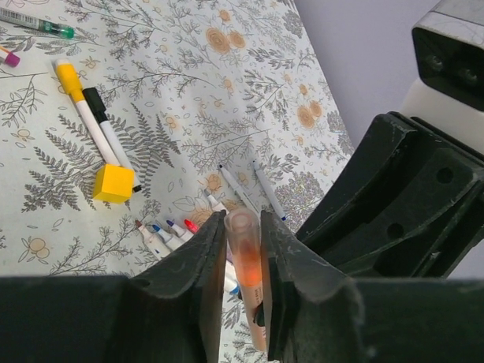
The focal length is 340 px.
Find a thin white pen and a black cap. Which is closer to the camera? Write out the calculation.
Thin white pen: at (232, 183), depth ≈ 39.8 cm
Black cap: at (91, 96), depth ≈ 30.8 cm
Comparison: 30.8 < 39.8
Closer to the camera: black cap
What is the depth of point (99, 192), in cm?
27.9
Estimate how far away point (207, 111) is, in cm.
41.4
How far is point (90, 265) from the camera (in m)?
0.28
